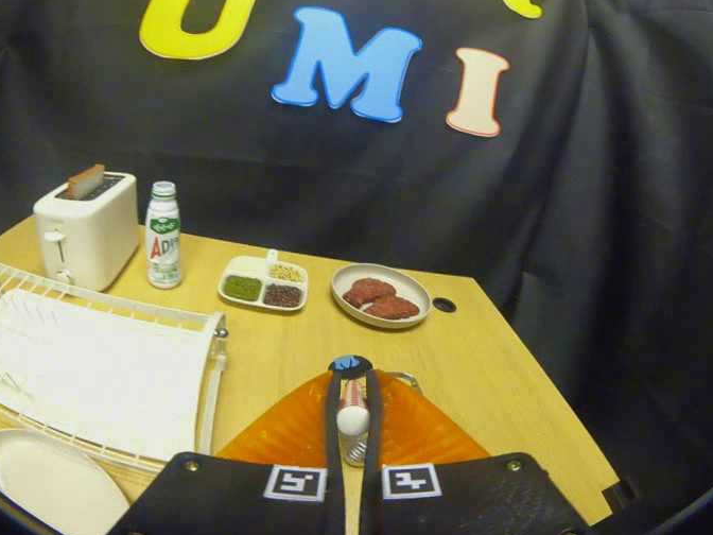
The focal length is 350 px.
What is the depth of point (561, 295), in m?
0.914
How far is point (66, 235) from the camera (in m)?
0.367
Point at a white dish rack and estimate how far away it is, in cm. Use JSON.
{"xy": [79, 360], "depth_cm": 30.8}
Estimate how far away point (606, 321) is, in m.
0.763
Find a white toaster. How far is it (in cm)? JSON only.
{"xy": [88, 227], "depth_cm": 38.7}
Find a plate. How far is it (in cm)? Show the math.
Position in the image: (362, 270)
Opposite edges: (332, 280), (429, 313)
Size in the image = √((429 - 332)² + (313 - 280)²) = 102 px
Actual size ≈ 19.4 cm
Distance from the camera = focal length · actual size / size in the image = 350 · 19.4 / 102 = 66.6 cm
